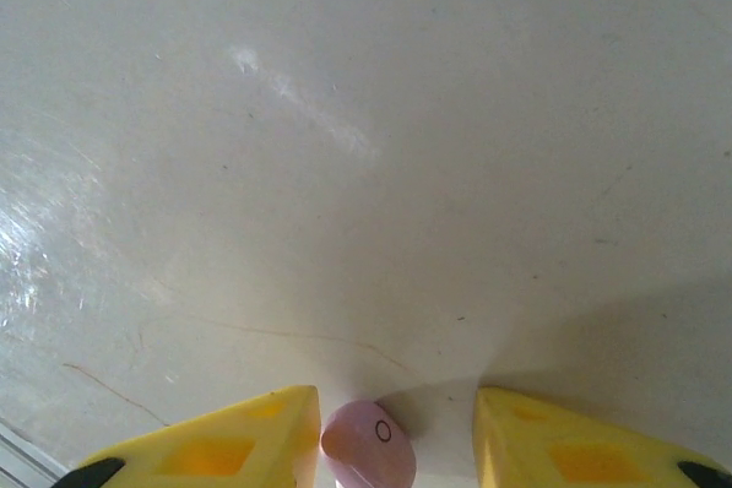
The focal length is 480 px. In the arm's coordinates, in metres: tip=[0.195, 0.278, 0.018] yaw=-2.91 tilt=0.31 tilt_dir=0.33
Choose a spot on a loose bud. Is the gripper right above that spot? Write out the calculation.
Loose bud: pixel (369, 454)
Going straight down, the gripper lands at: (396, 409)
Gap right in the image ≈ -0.003 m
Gap up in the image ≈ -0.004 m
Image right, in the arm's axes = (cos(yaw), sin(yaw)) = (cos(-2.91), sin(-2.91)) = (-0.973, -0.230)
Image up, in the arm's axes = (-sin(yaw), cos(yaw)) = (0.230, -0.973)
Move = gap right × image right + gap up × image up = -0.003 × (-0.973, -0.230) + (-0.004) × (0.230, -0.973) = (0.002, 0.005) m
New position = tip + move = (0.195, 0.278) + (0.002, 0.005) = (0.197, 0.283) m
Distance to move = √(0.002² + 0.005²) = 0.005 m
Lined up (within 0.02 m)? 0.005 < 0.02, so yes
